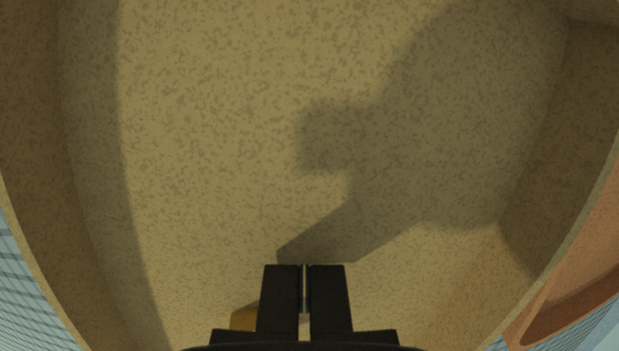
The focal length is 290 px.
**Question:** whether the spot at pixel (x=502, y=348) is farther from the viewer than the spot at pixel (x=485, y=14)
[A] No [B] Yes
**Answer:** [B]

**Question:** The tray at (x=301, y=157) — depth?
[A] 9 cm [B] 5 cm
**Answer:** [A]

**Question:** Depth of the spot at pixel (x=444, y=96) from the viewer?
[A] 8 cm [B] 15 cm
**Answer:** [A]

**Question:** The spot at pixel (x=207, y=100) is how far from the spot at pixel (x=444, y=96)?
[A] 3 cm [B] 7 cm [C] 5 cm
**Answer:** [B]

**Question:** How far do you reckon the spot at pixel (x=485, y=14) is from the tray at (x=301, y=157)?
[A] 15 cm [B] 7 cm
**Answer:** [B]

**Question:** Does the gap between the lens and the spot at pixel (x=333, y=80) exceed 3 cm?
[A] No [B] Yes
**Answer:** [B]

